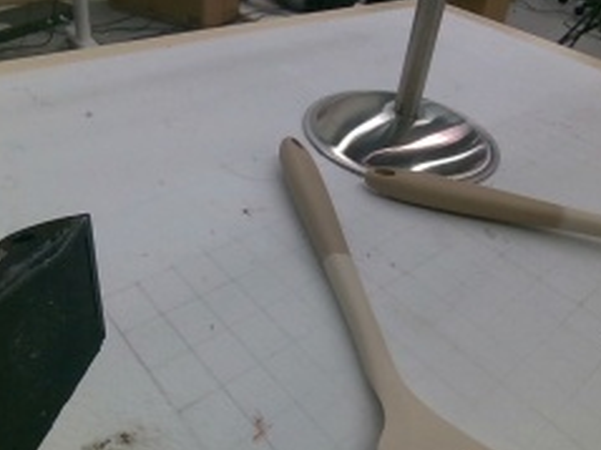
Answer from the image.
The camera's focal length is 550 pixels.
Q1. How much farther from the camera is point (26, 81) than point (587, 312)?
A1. About 5.3 in

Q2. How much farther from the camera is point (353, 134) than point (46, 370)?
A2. About 12.6 in

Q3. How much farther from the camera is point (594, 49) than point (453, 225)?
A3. About 92.2 in

